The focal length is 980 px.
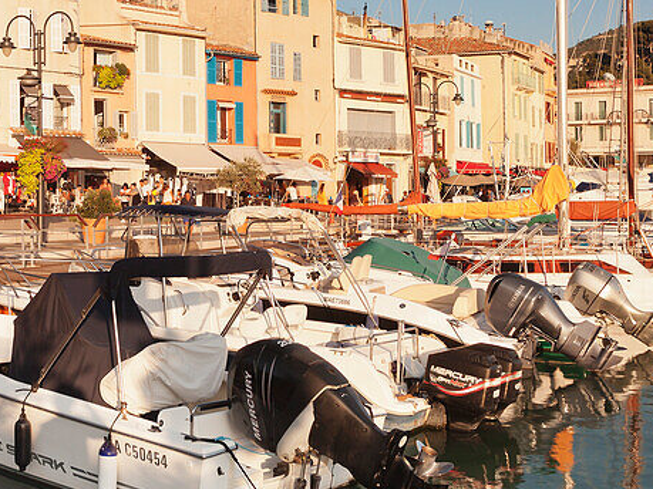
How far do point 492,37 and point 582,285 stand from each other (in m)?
57.3

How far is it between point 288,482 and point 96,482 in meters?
2.03

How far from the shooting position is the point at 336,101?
51793 millimetres

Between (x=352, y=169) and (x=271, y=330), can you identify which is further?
(x=352, y=169)

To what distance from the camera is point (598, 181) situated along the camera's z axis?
44.6m

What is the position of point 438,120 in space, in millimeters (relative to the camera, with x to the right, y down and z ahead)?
(6436, -7305, 58465)

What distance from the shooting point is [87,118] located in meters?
39.3

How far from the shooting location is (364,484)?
9393mm

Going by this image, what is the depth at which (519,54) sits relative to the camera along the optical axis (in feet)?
225

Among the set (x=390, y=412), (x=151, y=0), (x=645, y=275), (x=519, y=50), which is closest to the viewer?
(x=390, y=412)

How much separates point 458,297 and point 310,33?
35.4 metres

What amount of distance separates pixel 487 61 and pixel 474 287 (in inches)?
1958

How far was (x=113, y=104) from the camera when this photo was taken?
133 feet

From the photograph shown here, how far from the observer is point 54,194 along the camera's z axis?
117ft

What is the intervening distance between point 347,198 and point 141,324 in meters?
43.2

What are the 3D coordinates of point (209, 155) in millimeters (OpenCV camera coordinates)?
(-5157, -3927, 43190)

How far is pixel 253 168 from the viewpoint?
38.0m

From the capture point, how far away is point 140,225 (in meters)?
29.7

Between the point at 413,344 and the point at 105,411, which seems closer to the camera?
the point at 105,411

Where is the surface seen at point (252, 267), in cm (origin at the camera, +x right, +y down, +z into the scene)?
(-85, 26, 1120)

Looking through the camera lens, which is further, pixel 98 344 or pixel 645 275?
pixel 645 275

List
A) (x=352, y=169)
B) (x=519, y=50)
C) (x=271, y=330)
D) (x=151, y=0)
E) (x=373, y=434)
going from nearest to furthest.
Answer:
(x=373, y=434) < (x=271, y=330) < (x=151, y=0) < (x=352, y=169) < (x=519, y=50)

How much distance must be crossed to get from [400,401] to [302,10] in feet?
135
